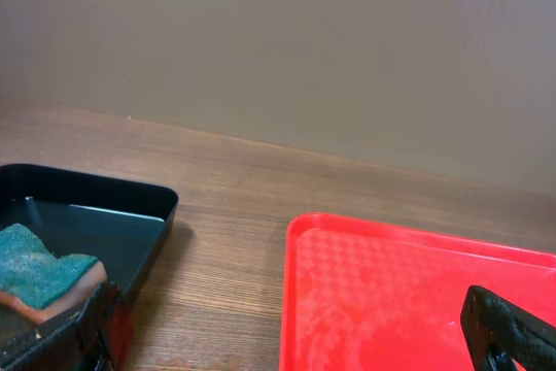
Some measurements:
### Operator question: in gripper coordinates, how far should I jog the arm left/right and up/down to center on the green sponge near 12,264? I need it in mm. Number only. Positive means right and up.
[-211, -88]

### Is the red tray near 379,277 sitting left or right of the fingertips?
right

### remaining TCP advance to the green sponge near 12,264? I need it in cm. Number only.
12.5

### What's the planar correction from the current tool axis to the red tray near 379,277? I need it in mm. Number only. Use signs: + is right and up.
[90, -176]

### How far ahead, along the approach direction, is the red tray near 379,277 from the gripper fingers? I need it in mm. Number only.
211

